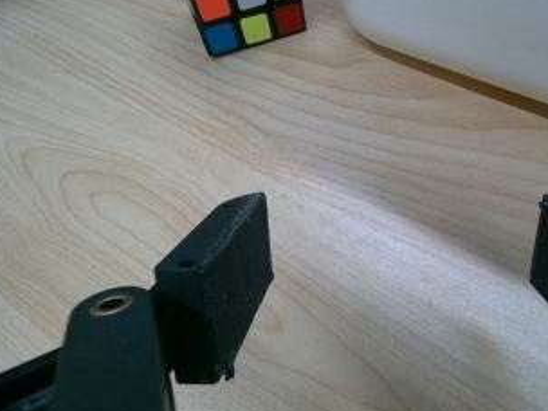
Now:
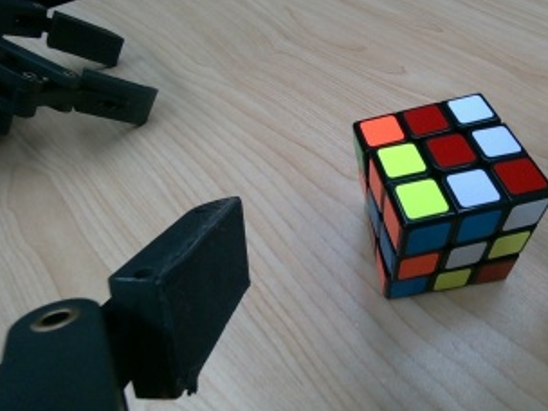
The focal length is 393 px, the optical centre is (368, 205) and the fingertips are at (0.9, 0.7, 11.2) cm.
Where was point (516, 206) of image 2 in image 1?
out of view
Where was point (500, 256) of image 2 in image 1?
out of view
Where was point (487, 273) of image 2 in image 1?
[284, 22]
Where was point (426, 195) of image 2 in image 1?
out of view
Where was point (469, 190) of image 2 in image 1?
out of view
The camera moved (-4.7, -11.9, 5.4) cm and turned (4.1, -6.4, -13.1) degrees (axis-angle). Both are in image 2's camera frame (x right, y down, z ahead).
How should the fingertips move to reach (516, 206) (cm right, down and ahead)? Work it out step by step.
In image 1: out of view, so can't triangulate
Depth: about 13.1 cm
Right of the camera = (x - centre x) * depth / focal length = (516 - 368) * 13.1 / 393 = 4.9 cm
Down from the camera = (y - centre y) * depth / focal length = (206 - 205) * 13.1 / 393 = 0.0 cm
Offset = (right, down, depth) - fingertips = (4.9, 0.0, 13.1) - (0.9, 0.7, 11.2) = (4.0, -0.7, 1.9) cm
If I closed now, would that point be between the fingertips? no
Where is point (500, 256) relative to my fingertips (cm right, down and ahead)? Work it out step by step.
In image 1: out of view, so can't triangulate
Depth: about 15.6 cm
Right of the camera = (x - centre x) * depth / focal length = (500 - 368) * 15.6 / 393 = 5.2 cm
Down from the camera = (y - centre y) * depth / focal length = (256 - 205) * 15.6 / 393 = 2.0 cm
Offset = (right, down, depth) - fingertips = (5.2, 2.0, 15.6) - (0.9, 0.7, 11.2) = (4.3, 1.3, 4.4) cm
If I closed now, would that point be between the fingertips? no
